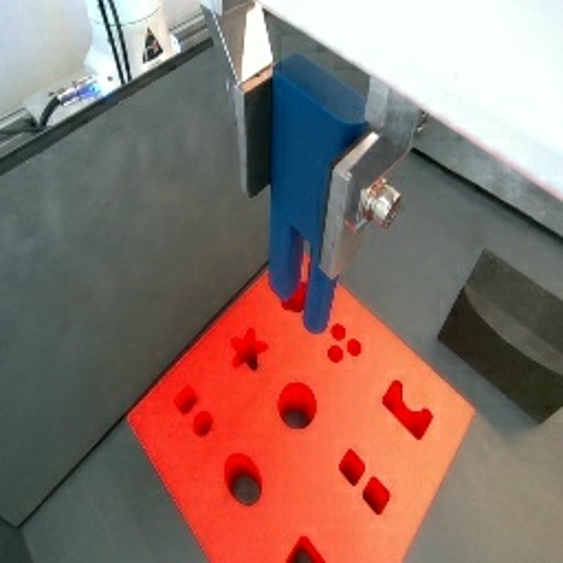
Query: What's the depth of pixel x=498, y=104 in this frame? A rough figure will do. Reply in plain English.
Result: Maybe 0.06 meters.
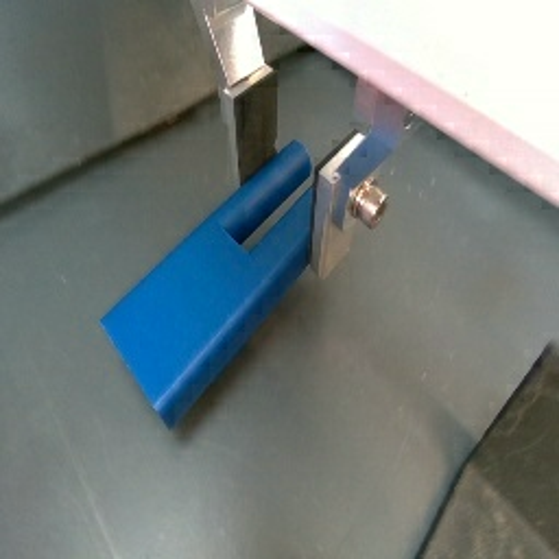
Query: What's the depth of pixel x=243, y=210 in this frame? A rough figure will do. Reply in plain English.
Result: Maybe 0.14 meters.
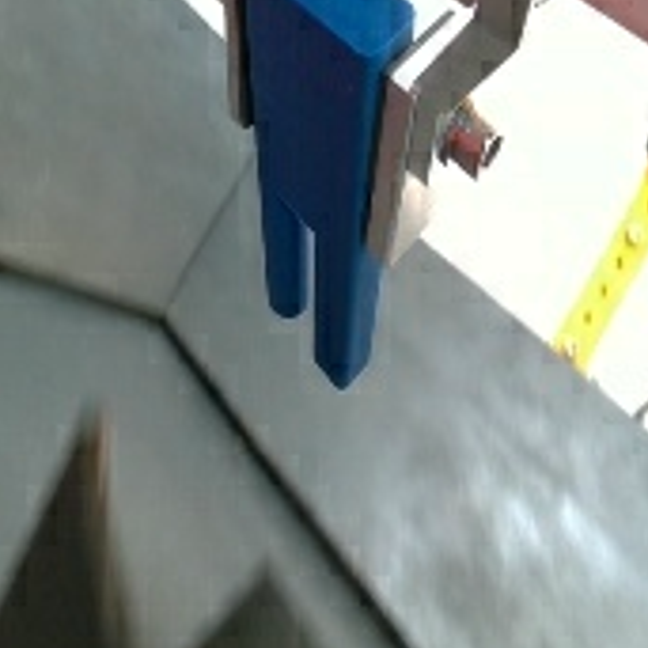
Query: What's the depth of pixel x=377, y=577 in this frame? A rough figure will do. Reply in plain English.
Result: Maybe 0.32 meters.
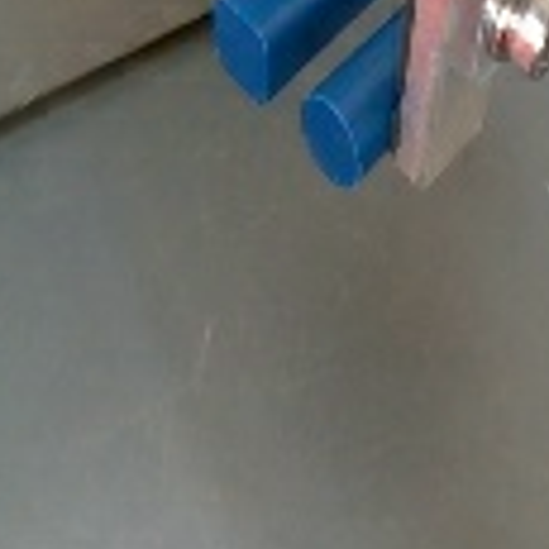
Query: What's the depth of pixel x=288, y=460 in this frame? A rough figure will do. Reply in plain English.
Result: Maybe 0.21 meters.
